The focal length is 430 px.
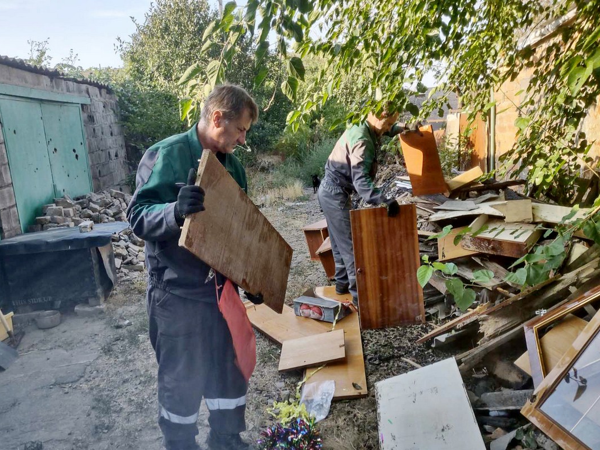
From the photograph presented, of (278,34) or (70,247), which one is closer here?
(278,34)

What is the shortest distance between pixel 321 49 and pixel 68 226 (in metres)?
5.30

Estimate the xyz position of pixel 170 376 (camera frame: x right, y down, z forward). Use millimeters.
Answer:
(-659, 769, 2165)

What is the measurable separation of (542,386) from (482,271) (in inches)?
23.1

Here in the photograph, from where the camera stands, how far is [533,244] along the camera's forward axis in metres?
3.32

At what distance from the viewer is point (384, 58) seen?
8.15ft

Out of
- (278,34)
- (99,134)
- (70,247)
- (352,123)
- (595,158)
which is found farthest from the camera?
(99,134)

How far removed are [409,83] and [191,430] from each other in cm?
246

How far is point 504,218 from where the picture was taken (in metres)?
3.63

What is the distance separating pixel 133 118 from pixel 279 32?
10478mm

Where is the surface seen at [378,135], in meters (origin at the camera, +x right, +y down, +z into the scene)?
(0.74, -0.85, 4.08)

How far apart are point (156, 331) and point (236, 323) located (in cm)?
42

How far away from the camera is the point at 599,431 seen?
5.78ft

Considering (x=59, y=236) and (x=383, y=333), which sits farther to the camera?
(x=59, y=236)

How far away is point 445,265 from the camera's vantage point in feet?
6.62

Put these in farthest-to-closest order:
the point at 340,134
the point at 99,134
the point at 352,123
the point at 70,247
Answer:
the point at 340,134 > the point at 99,134 > the point at 70,247 > the point at 352,123

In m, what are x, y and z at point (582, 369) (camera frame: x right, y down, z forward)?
(1.29, 0.66, 1.97)

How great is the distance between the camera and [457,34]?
2.62 metres

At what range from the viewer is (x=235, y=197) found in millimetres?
2112

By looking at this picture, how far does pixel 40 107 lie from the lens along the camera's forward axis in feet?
22.8

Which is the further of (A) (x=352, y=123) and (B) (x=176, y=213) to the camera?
(A) (x=352, y=123)

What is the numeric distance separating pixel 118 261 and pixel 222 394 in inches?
180

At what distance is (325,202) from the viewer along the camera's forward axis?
4220 mm
